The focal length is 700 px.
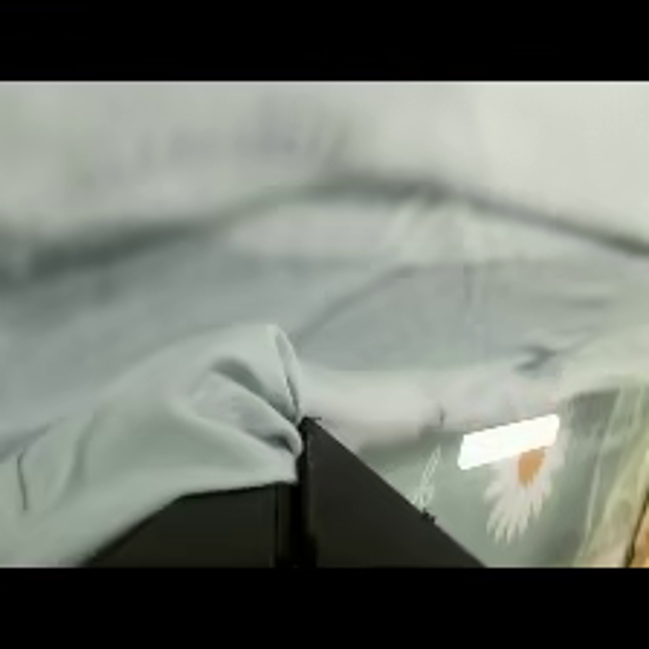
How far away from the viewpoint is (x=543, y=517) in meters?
0.523

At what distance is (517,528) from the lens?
0.498 m

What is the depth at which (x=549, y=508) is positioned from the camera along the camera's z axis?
52.6 centimetres

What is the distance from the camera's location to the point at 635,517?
66.4 centimetres

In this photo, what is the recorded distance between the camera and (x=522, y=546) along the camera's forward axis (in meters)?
0.513

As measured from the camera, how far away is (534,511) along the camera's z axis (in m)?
0.509

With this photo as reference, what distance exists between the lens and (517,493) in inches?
18.94
